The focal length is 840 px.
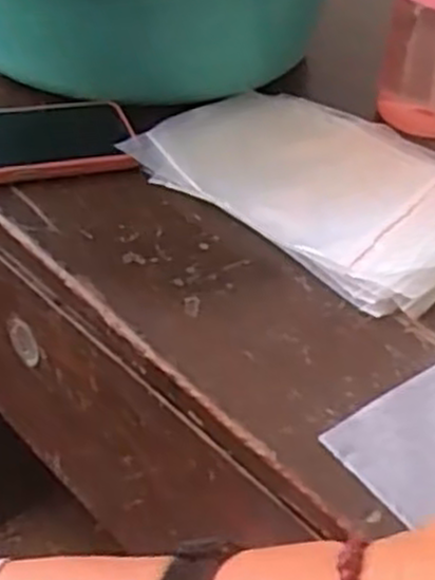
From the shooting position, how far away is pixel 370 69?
30.61 inches

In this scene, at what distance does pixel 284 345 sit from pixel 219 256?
0.08 m

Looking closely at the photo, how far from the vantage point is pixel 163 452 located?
44.9 centimetres

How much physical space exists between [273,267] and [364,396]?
103 millimetres

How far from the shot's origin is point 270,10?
558mm

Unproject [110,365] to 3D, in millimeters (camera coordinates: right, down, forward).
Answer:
(-55, 37, 456)

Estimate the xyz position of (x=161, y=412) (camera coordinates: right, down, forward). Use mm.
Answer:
(-27, 59, 437)

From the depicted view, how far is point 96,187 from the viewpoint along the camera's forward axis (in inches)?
20.58

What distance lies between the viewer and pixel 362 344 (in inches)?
17.27

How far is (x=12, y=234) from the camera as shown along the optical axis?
485 millimetres

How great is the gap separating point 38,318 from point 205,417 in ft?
0.44

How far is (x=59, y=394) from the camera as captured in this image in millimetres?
513

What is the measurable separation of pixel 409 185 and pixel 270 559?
27.4cm

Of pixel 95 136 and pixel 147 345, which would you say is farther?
pixel 95 136

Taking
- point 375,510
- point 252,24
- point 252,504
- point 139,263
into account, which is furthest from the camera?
point 252,24

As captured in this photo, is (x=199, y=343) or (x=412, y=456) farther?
(x=199, y=343)

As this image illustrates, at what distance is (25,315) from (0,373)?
3.05 inches

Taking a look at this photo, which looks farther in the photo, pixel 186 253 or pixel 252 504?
pixel 186 253

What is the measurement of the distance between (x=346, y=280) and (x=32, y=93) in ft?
0.87

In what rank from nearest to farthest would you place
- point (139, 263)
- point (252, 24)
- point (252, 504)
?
1. point (252, 504)
2. point (139, 263)
3. point (252, 24)

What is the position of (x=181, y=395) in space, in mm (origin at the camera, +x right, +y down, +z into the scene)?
(-17, 49, 418)

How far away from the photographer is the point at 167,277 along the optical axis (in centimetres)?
46.9

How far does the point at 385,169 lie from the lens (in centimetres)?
53.5
